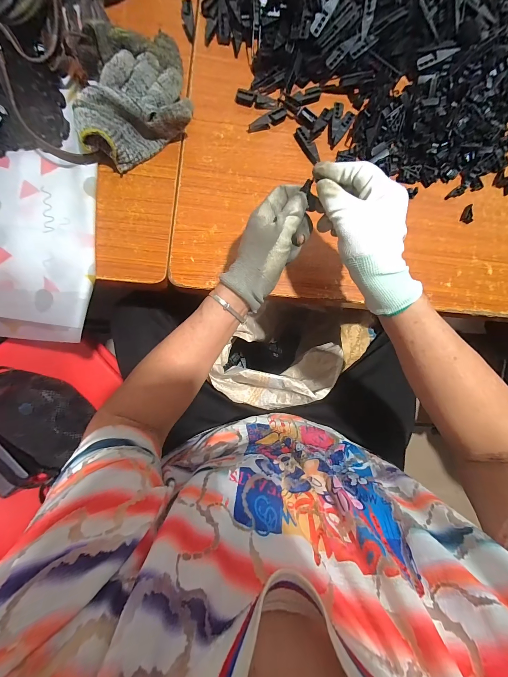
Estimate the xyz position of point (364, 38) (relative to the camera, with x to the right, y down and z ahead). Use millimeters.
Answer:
(169, -458, 399)

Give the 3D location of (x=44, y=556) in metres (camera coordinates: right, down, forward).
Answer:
(-0.120, 0.126, 0.151)

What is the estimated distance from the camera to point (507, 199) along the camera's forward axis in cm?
43.1

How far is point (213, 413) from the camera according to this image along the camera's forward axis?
0.45 metres

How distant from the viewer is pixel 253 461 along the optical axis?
273 millimetres

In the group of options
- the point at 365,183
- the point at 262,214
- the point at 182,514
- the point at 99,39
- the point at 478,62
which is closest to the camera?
the point at 182,514

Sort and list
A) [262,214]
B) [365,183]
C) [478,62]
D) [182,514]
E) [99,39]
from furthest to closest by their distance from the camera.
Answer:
[478,62] > [99,39] > [262,214] > [365,183] > [182,514]

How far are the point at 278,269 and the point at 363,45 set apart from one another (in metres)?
0.41

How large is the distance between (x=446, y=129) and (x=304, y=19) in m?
0.27

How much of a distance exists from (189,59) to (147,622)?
0.64 metres

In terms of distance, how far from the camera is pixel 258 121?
0.40 metres

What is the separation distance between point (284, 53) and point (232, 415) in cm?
57.2

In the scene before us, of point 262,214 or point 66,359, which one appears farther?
point 66,359

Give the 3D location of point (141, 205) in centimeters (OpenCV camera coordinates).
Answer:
(-16.0, -18.9, 37.4)

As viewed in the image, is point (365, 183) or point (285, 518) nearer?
point (285, 518)

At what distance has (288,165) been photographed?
1.318ft

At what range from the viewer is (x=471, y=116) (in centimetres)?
39.8

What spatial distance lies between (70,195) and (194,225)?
0.553ft

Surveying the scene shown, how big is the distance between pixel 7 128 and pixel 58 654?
0.54m

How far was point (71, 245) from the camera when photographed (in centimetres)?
34.6

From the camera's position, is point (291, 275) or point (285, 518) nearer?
point (285, 518)

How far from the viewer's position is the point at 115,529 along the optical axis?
0.17 metres

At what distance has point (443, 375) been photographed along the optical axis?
26.4cm
